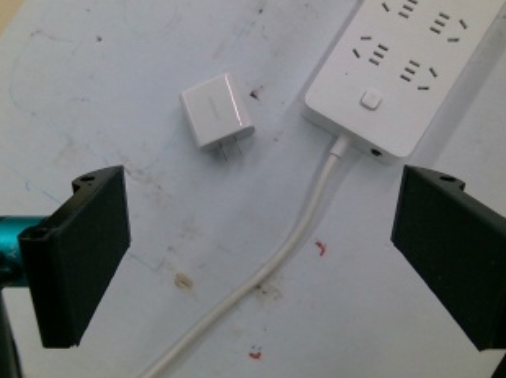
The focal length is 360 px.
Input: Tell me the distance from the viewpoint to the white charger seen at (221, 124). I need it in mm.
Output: around 267 millimeters
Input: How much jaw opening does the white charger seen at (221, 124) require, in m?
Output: around 0.043 meters
